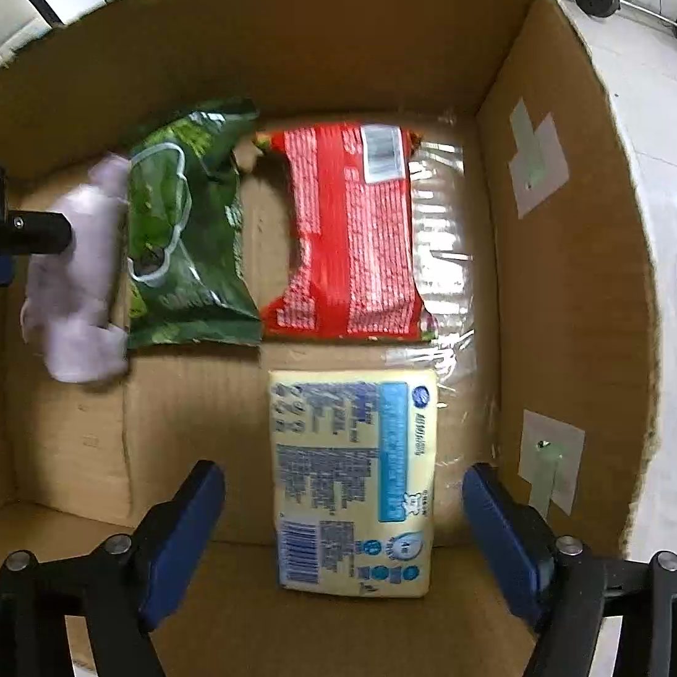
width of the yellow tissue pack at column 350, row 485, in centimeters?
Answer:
Just about 5.7 centimeters.
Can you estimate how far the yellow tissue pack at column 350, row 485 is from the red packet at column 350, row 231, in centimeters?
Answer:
Just about 9.4 centimeters.
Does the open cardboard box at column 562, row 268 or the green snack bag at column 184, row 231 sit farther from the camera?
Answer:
That's the green snack bag.
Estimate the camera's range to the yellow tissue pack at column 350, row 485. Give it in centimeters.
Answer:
Maybe 12.7 centimeters.
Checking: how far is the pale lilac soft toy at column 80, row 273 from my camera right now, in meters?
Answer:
The depth is 0.137 meters.
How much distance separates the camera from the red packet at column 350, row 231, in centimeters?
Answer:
About 14.1 centimeters.
